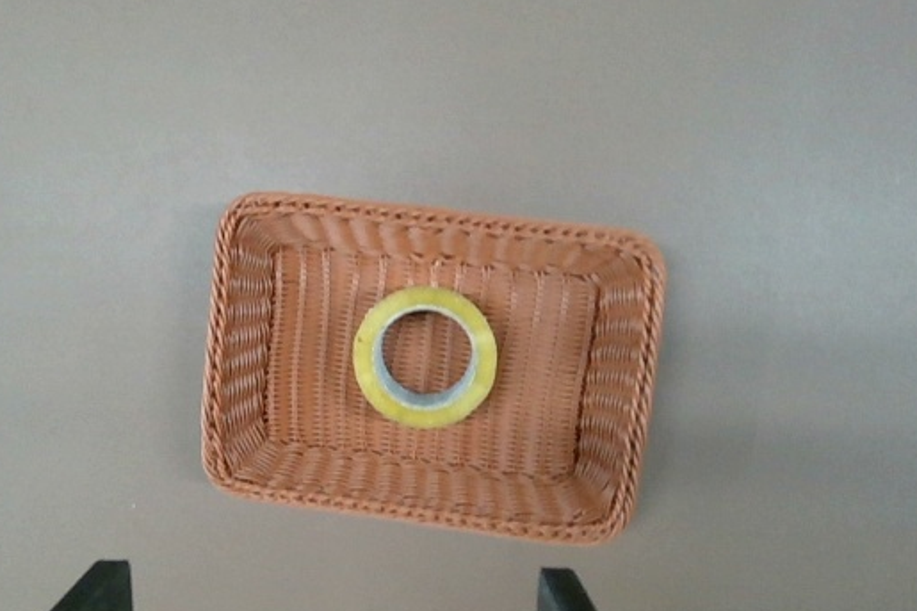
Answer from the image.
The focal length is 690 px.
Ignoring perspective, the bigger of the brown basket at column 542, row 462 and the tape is the brown basket.
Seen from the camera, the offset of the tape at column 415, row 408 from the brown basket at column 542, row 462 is 0.11 m left, 0.05 m up and 0.04 m back.
